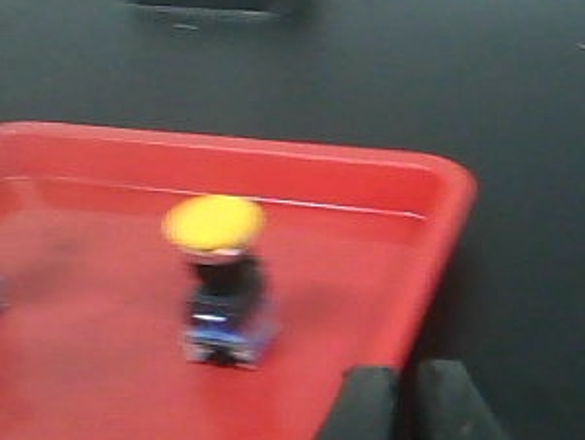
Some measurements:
Q1. Estimate the camera's range to the spot at (98, 265). Answer in inches. Round it.
A1. 22 inches

Q2. I'd like the distance from the camera to the spot at (426, 314). Answer in inches. Round it.
A2. 19 inches

Q3. How far away does the spot at (432, 343) sit from the point where this was shot, in inches? Round it.
A3. 18 inches

